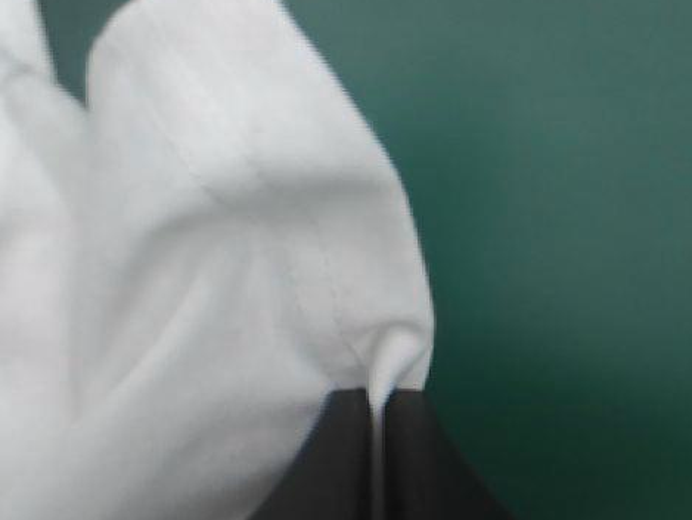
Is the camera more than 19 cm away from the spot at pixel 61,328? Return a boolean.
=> False
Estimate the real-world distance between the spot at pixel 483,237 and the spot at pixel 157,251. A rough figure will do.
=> 5 cm.
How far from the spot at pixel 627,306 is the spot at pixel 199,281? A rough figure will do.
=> 7 cm.
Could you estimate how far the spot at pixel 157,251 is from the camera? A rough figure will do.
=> 12 cm.
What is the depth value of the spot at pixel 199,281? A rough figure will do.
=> 12 cm.
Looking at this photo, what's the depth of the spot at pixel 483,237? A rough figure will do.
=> 12 cm.
